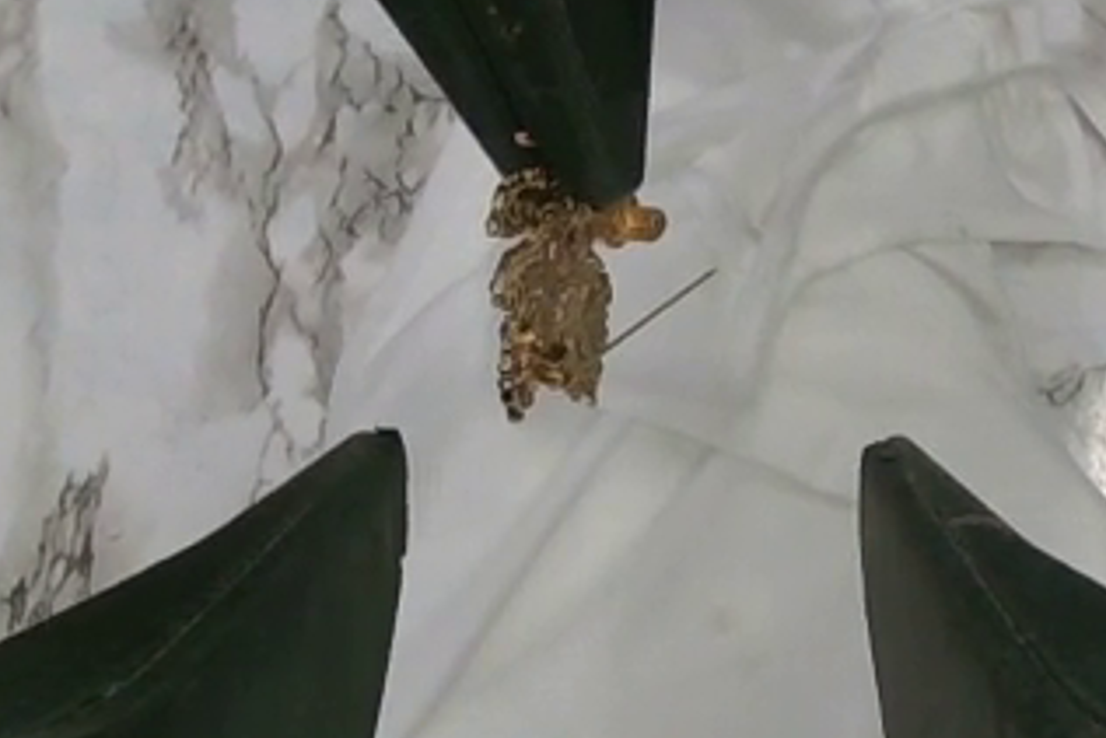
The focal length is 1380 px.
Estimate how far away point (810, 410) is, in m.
0.362
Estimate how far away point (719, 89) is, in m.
0.404
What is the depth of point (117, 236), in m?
0.393
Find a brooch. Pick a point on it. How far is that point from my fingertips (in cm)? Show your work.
Where the fingertips would meet: pixel (629, 469), depth ≈ 14.9 cm
Brooch: pixel (554, 281), depth ≈ 15.9 cm
Forward = object depth − fingertip depth = 15.9 − 14.9 = 1.0 cm
Right of the fingertips ≈ -0.9 cm
Down from the fingertips ≈ -2.0 cm
Straight-line distance = √(forward² + right² + down²) = √(1.0² + (-0.9)² + (-2.0)²) = 2.4 cm
